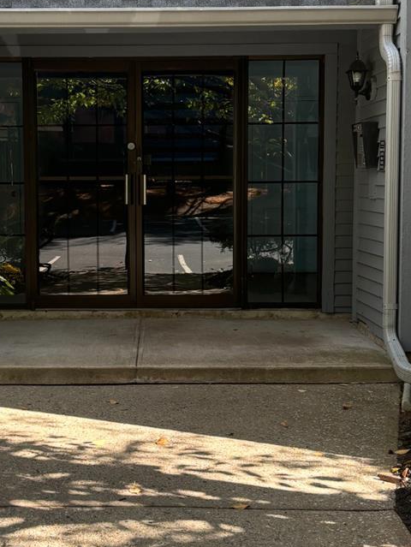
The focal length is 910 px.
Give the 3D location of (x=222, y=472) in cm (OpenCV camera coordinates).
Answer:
(7, 95, 436)

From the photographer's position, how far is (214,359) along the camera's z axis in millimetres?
6101

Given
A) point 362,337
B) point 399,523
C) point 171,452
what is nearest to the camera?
point 399,523

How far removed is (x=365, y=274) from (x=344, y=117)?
1.43 metres

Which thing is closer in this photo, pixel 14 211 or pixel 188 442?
pixel 188 442

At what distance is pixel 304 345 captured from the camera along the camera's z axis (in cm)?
655

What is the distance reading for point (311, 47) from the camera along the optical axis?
25.3 ft

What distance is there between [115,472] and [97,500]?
342 mm

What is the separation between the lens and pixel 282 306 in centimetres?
800

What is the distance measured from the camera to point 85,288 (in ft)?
26.0

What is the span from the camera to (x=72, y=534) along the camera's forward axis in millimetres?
3634

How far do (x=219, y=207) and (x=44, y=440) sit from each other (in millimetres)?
3594

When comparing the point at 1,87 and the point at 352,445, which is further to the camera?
the point at 1,87

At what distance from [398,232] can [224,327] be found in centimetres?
167

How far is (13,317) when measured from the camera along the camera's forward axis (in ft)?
25.2

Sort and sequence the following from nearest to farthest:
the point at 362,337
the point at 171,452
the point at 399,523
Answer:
the point at 399,523
the point at 171,452
the point at 362,337

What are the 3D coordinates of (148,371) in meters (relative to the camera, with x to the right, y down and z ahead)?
(-0.37, 0.63, 5.90)

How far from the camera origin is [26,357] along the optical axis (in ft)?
20.1

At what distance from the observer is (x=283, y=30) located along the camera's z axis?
7229 millimetres

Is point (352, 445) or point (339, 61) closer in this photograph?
point (352, 445)

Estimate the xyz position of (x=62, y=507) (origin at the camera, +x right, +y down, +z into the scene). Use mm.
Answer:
(-616, 1006, 3900)

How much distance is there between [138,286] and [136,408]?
266 cm

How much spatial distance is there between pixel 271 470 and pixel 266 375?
59.6 inches
